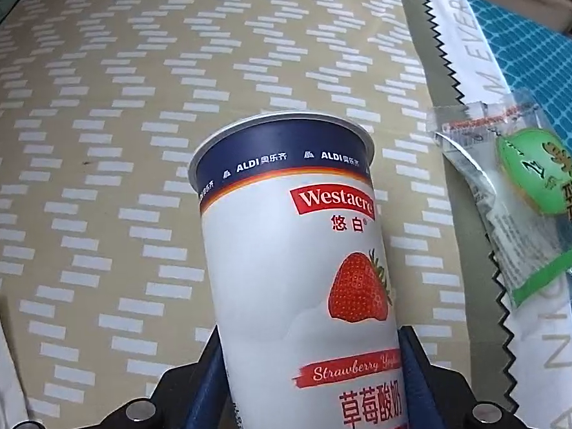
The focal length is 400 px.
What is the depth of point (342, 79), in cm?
18.6
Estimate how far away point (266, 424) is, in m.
0.084
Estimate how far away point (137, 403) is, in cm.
7.7
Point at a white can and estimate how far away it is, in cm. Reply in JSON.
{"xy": [284, 185], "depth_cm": 9.2}
